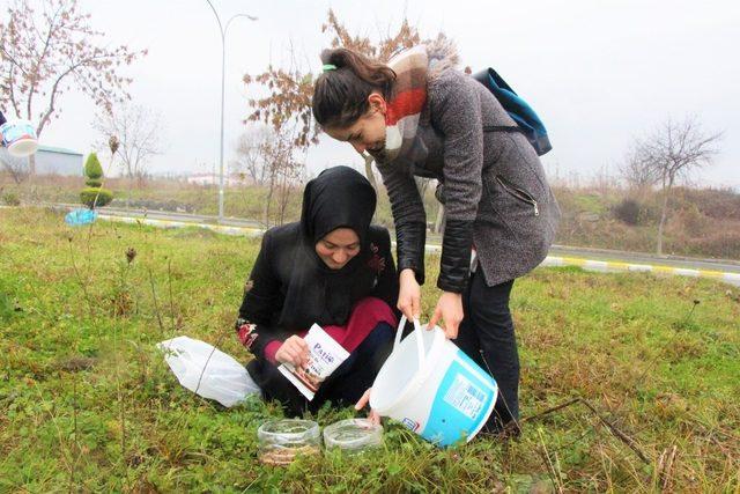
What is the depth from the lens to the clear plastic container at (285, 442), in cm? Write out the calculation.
Edges: (257, 442), (321, 442)
Actual size across the view: about 19.1 cm
Size in pixels = 321 - 257 = 64 px
Focal length: about 560 px
Distance = focal length * actual size / size in pixels = 560 * 19.1 / 64 = 167.1 cm
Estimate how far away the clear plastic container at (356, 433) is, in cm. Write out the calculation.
Edges: (322, 435), (383, 435)
Actual size across the view: about 18.2 cm
Size in pixels = 383 - 322 = 61 px
Distance = focal length * actual size / size in pixels = 560 * 18.2 / 61 = 167.1 cm
